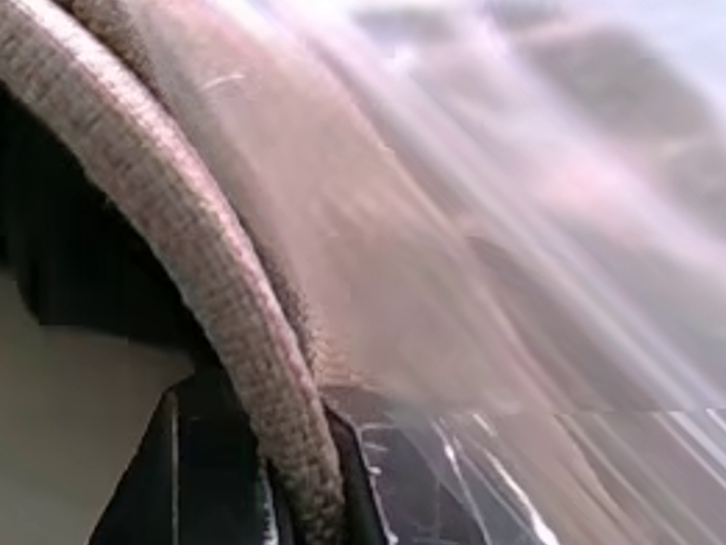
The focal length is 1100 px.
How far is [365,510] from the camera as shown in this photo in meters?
0.070

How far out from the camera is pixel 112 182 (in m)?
0.070

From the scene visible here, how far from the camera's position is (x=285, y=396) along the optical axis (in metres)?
0.073

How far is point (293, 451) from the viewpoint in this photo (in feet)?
0.239

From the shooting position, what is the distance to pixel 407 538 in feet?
0.222
